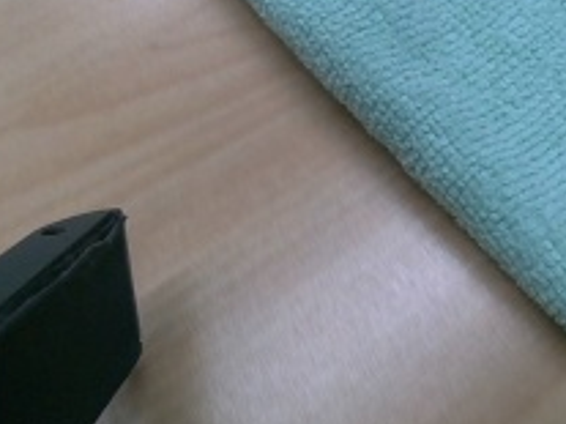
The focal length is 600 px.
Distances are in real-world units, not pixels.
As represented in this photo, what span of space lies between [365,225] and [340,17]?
0.038 m

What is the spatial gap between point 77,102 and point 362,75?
0.061 m

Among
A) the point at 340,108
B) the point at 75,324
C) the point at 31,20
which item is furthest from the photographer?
the point at 31,20

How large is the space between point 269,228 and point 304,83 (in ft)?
0.108

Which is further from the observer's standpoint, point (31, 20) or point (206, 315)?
point (31, 20)

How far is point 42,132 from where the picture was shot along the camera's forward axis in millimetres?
128

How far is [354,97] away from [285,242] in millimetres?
29

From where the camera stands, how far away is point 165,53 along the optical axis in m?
0.134

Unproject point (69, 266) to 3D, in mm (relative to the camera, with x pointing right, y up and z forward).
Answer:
(-26, -7, 78)

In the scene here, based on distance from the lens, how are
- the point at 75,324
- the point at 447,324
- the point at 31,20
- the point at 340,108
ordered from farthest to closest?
the point at 31,20
the point at 340,108
the point at 447,324
the point at 75,324

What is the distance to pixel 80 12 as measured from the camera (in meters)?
0.143

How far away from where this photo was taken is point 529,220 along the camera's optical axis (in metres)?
0.090

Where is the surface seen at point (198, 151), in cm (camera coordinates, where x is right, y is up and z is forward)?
(-1.6, 1.2, 12.1)

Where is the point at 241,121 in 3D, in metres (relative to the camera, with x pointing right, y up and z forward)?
(-0.008, 0.018, 0.123)

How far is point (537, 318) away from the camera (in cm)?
9.2

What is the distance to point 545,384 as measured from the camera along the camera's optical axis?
0.298 ft

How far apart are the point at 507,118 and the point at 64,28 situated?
3.88 inches

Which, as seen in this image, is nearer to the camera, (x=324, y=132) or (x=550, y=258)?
(x=550, y=258)

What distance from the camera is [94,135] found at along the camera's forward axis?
12.6cm

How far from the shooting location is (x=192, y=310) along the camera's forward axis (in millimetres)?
106

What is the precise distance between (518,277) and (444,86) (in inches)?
1.41

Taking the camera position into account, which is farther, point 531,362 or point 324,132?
point 324,132

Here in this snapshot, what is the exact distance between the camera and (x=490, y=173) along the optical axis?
9.4 cm
